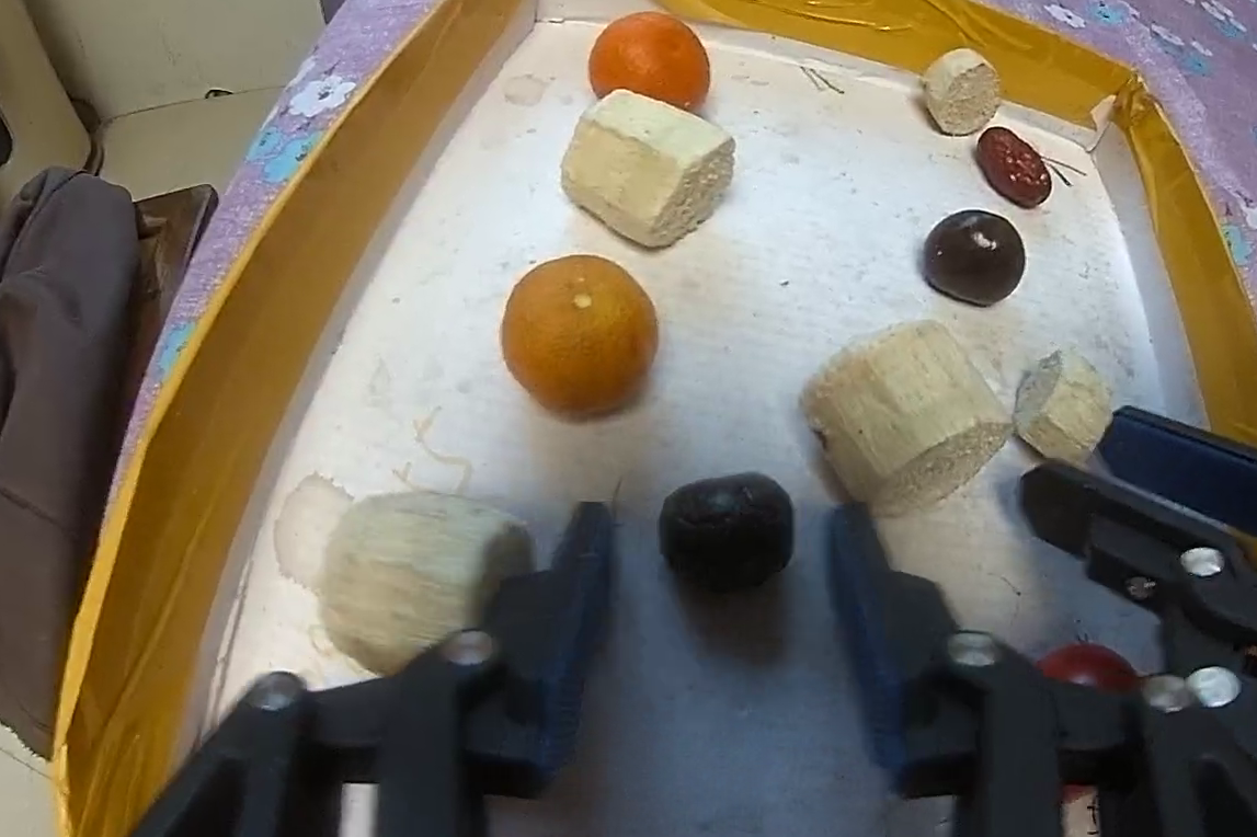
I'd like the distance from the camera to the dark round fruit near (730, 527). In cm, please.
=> The camera sees the dark round fruit near (730, 527) at a depth of 11.4 cm.
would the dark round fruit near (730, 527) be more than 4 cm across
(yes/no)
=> No
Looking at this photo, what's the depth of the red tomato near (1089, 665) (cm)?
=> Along the camera's viewing axis, the red tomato near (1089, 665) is 10.3 cm out.
